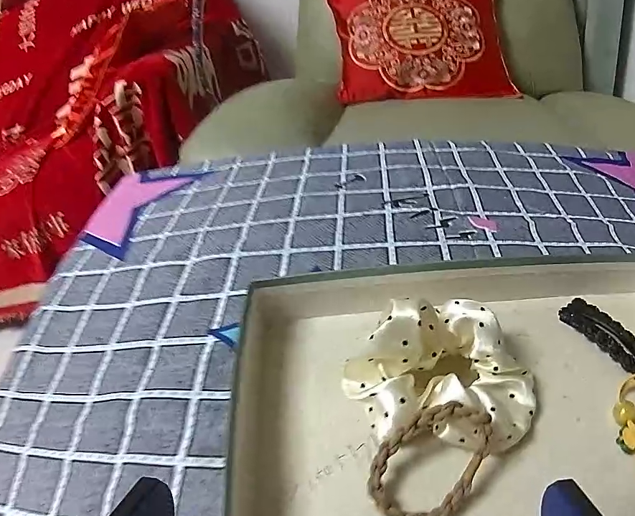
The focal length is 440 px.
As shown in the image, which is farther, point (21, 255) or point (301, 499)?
point (21, 255)

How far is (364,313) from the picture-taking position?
0.892 ft

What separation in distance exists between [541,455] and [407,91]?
89.2 cm

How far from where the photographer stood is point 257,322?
0.256 meters

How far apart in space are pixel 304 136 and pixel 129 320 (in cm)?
52.3

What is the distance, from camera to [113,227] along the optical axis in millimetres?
421

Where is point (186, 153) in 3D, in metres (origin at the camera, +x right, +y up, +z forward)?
(-0.229, 0.189, 0.744)

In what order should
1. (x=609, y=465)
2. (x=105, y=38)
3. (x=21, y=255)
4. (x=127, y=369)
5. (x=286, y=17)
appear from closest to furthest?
(x=609, y=465) → (x=127, y=369) → (x=105, y=38) → (x=21, y=255) → (x=286, y=17)

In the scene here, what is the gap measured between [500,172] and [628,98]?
1.076 meters

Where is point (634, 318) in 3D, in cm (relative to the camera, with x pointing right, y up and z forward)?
(21.5, -3.0, 24.5)

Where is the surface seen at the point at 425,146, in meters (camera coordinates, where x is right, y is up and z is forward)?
(0.116, 0.127, 0.471)

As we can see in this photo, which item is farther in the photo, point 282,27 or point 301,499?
point 282,27

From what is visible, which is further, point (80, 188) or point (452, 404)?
point (80, 188)

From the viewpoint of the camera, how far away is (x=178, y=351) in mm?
273

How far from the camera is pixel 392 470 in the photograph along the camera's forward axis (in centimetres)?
18.8

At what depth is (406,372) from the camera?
19.7 centimetres

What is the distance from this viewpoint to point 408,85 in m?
0.930

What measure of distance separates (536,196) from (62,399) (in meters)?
0.420

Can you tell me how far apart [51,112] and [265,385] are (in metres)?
1.532

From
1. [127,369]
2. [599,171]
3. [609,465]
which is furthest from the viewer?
[599,171]

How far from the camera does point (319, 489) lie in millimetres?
186

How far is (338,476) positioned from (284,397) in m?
0.057

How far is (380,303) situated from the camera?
26.9cm
